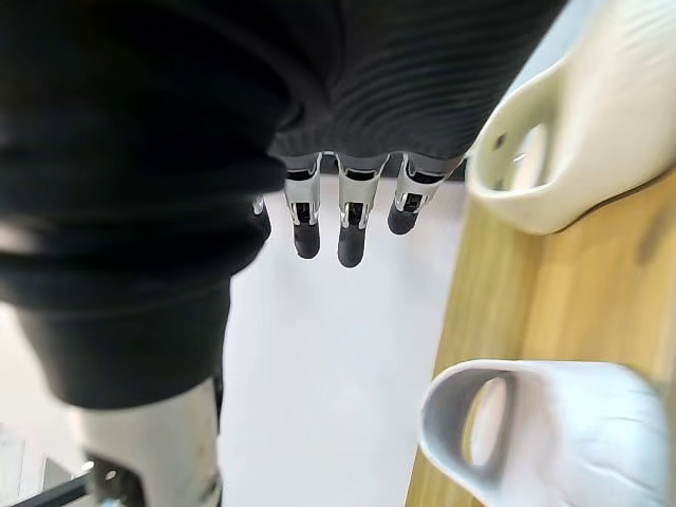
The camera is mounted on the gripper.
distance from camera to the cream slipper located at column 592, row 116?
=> Approx. 5.6 inches
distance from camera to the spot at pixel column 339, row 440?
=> Approx. 17.5 inches
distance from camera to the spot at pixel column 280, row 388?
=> Approx. 19.1 inches
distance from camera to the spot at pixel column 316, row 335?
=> Approx. 18.3 inches
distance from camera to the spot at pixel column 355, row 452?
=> Approx. 17.1 inches
